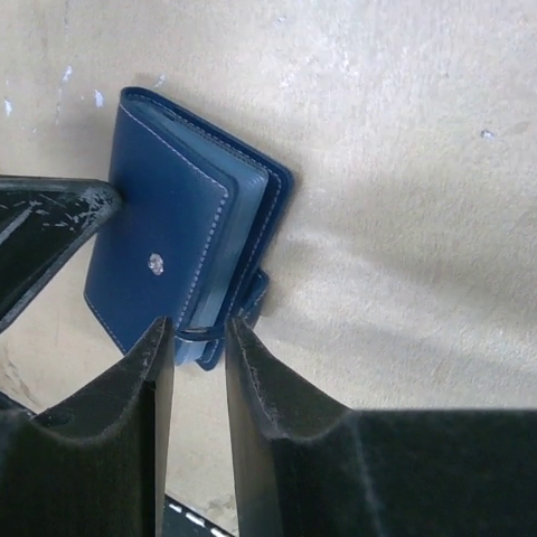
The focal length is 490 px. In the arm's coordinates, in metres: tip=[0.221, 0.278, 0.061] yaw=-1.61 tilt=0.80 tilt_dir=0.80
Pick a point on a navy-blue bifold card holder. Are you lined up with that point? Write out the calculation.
Navy-blue bifold card holder: at (182, 243)
Going straight down, the gripper lands at: (282, 274)
Gap right in the image: about -0.027 m
Gap up in the image: about 0.015 m
Image right, in the arm's axes = (cos(yaw), sin(yaw)) = (cos(-1.61), sin(-1.61)) = (-0.039, -0.999)
Image up, in the arm's axes = (-sin(yaw), cos(yaw)) = (0.999, -0.039)
Move = gap right * image right + gap up * image up = -0.027 * (-0.039, -0.999) + 0.015 * (0.999, -0.039) = (0.016, 0.026) m
Target = tip + move = (0.221, 0.278) + (0.016, 0.026) = (0.237, 0.304) m
Length of the move = sqrt(0.016^2 + 0.026^2) = 0.031 m
Lined up (within 0.02 m)? 0.031 >= 0.02, so no
